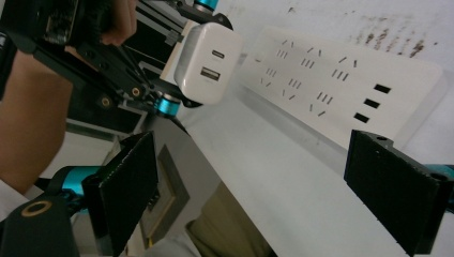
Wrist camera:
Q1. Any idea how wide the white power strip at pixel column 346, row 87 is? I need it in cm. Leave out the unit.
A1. 9.1

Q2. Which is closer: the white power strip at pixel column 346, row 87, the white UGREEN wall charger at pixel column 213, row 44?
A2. white UGREEN wall charger

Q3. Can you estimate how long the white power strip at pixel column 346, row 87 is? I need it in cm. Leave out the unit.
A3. 21.2

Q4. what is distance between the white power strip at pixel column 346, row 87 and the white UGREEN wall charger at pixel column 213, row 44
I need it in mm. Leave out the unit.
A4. 141

